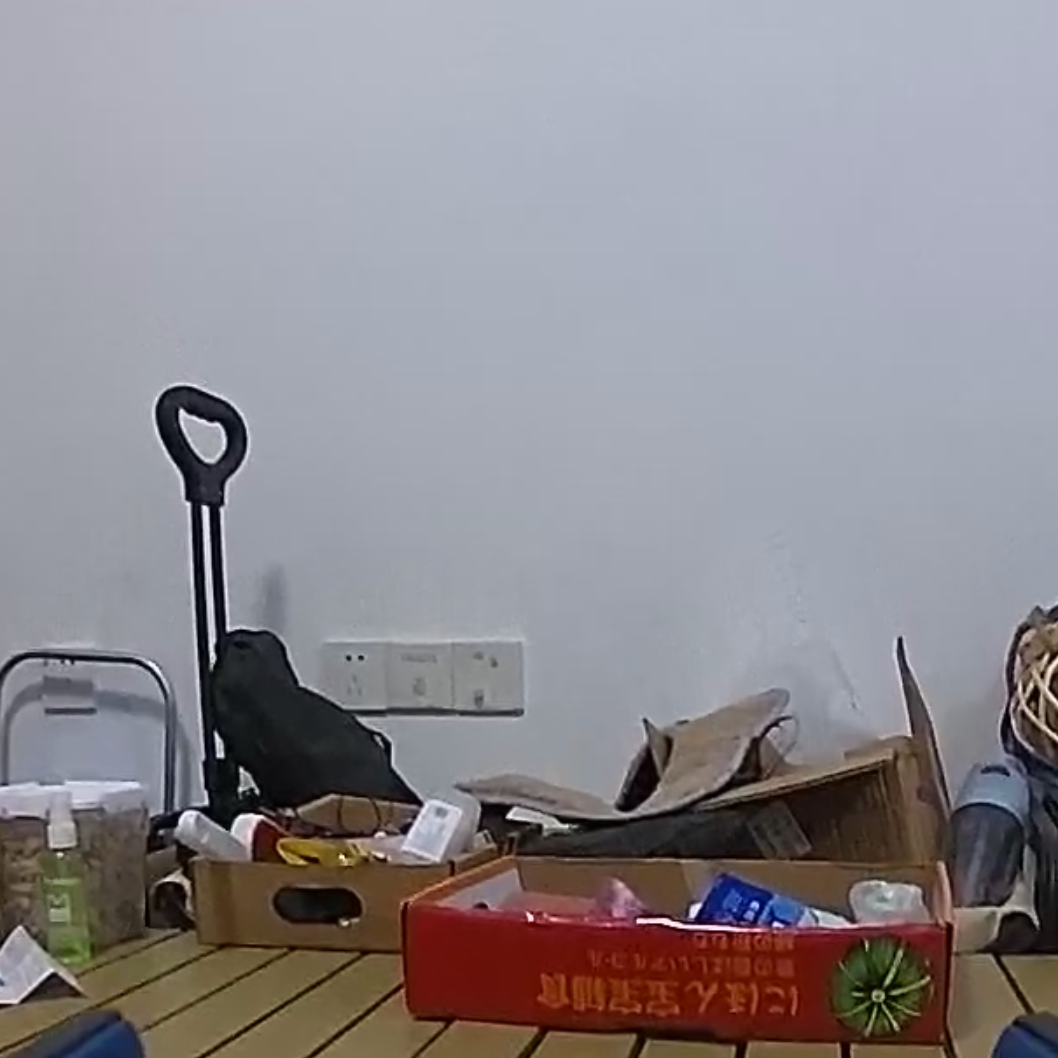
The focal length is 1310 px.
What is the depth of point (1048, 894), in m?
0.911
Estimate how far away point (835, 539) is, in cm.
148.5
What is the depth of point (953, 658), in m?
1.463
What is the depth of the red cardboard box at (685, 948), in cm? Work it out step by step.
True size ≈ 31.5 cm
Edge pixels: (404, 942), (949, 955)
Size in the image = sqrt((949 - 404)^2 + (955 - 942)^2) = 545 px
Distance from the camera = focal length * true size / size in the image = 1310 * 31.5 / 545 = 75.7 cm
